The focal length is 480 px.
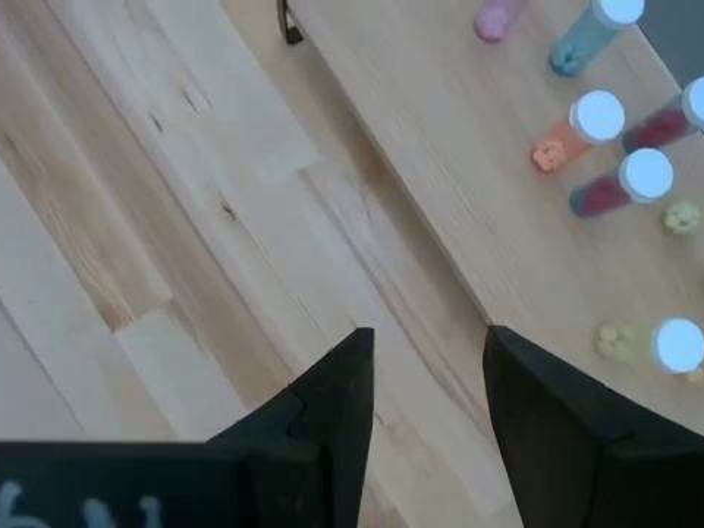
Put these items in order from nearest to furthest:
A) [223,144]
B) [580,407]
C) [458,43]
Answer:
[580,407], [458,43], [223,144]

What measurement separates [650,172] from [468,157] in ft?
0.333

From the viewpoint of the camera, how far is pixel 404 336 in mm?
320

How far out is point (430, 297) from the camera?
325 millimetres

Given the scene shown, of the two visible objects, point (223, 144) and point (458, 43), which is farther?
point (223, 144)

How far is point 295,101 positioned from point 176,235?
12.2 centimetres

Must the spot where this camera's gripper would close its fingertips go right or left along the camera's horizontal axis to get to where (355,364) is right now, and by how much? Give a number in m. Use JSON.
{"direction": "left", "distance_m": 0.018}

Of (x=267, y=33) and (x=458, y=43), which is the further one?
(x=267, y=33)

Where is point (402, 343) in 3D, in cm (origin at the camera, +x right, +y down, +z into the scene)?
(3.5, 5.4, 32.0)

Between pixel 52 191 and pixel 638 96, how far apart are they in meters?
0.389

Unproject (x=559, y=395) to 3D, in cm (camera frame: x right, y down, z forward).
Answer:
(3.1, 2.0, 6.8)

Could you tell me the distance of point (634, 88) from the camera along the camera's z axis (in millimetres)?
303

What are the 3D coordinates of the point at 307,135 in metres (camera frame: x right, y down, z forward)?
(-0.030, -0.089, 0.334)

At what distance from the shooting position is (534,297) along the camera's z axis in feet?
0.927

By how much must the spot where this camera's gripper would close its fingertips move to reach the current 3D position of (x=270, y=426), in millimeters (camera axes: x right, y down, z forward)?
(-29, 2, -45)

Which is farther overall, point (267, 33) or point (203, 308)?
point (267, 33)

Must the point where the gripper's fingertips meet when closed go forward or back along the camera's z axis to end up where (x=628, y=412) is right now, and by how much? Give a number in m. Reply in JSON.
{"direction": "back", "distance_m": 0.045}

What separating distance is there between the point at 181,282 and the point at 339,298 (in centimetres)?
10.3

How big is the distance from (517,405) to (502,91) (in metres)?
0.263

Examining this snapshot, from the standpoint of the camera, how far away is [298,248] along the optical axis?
1.062 feet

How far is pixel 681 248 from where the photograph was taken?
0.953 feet

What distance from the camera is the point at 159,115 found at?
329mm

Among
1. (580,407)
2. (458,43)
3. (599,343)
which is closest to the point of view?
(580,407)

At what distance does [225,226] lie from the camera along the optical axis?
322mm

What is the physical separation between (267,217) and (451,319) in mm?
142

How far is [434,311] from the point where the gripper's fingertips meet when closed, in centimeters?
22.0

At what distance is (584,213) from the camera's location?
282 mm
